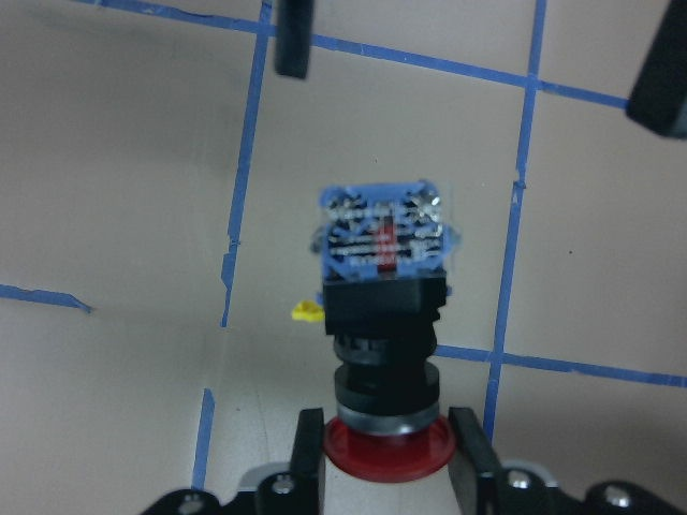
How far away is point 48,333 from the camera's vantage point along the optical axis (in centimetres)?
38.7

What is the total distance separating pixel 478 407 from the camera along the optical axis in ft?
1.398

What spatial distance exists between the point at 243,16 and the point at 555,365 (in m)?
0.400

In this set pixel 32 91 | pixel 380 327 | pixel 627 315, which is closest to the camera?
pixel 380 327

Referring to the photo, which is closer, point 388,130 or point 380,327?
point 380,327

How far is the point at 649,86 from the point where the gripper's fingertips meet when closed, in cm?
14.5

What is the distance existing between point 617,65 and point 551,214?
15.2 cm

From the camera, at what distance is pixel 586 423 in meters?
0.438

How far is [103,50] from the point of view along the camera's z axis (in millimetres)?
397

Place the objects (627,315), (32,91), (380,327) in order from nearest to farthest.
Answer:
1. (380,327)
2. (32,91)
3. (627,315)

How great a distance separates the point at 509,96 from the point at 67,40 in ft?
1.214

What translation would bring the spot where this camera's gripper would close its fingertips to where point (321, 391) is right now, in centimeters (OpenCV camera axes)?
(-3.4, 5.3, 25.0)

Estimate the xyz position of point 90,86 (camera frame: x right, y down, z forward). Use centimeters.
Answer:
(-20.6, -13.6, 39.5)

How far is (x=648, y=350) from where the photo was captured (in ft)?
1.466

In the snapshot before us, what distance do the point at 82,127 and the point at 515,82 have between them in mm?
366

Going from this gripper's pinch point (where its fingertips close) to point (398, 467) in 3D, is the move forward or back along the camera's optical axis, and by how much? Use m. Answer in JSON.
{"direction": "back", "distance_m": 0.038}

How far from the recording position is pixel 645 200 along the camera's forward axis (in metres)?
0.451

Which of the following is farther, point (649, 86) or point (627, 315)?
point (627, 315)

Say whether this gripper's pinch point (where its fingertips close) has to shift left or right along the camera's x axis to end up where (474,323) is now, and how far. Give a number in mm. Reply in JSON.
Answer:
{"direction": "right", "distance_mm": 97}

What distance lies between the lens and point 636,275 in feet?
1.468

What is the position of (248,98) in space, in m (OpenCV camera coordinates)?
(-0.082, -0.131, 0.410)

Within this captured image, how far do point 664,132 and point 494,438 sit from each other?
1.072 ft

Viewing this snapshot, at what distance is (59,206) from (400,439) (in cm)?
36.7

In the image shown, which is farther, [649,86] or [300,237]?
[300,237]

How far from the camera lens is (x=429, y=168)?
0.427 meters

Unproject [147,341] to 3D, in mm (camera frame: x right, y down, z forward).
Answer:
(-160, 68, 395)

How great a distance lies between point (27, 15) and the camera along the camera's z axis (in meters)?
0.391
